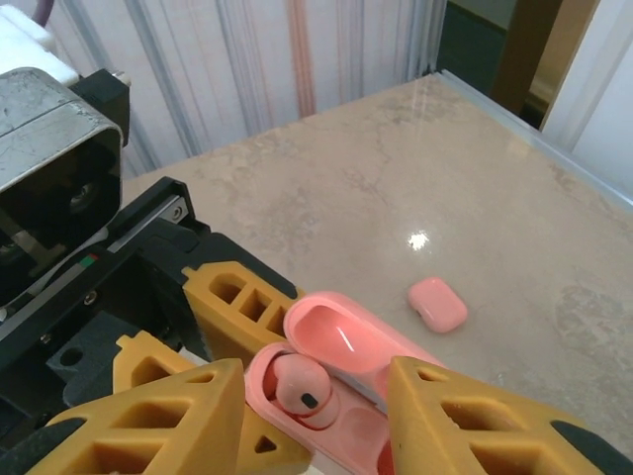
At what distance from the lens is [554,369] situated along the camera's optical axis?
371mm

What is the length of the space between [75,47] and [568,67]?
0.71 meters

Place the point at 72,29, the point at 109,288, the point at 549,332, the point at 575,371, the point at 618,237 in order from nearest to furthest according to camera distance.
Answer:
the point at 109,288 < the point at 575,371 < the point at 549,332 < the point at 618,237 < the point at 72,29

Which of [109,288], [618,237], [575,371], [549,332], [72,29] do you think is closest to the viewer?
[109,288]

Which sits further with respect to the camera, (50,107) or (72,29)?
(72,29)

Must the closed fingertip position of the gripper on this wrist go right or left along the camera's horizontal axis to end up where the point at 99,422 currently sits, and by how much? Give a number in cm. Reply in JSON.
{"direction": "left", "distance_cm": 3.6}

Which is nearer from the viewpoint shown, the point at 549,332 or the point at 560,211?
the point at 549,332

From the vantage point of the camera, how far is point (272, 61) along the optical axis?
0.65 m

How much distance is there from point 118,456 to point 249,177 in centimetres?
54.3

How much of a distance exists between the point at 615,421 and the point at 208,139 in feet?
2.18

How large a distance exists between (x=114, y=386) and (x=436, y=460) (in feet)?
0.28

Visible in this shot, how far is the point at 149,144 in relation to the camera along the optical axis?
2.141ft

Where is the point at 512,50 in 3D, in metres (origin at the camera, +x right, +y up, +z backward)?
(0.791, 0.732, -1.537)

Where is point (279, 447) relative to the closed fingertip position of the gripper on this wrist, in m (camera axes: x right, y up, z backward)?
(-0.010, -0.026, -0.015)

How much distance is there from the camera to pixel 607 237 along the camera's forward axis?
46.2 centimetres

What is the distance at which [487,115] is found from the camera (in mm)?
634

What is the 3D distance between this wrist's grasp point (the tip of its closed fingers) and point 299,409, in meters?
0.02

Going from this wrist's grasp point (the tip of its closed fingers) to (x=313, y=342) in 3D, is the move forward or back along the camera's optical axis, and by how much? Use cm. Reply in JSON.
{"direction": "forward", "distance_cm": 2.1}

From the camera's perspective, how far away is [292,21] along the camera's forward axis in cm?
61.7

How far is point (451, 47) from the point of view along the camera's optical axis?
2.47 meters

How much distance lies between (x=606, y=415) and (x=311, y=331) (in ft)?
1.22

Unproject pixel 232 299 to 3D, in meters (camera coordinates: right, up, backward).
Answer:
(-0.029, -0.023, -0.138)

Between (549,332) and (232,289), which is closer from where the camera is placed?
(232,289)

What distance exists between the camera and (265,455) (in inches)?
4.21

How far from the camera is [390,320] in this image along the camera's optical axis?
418 mm

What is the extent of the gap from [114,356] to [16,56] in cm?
8.1

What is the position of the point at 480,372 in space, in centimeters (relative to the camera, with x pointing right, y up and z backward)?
(16.1, -13.3, -37.5)
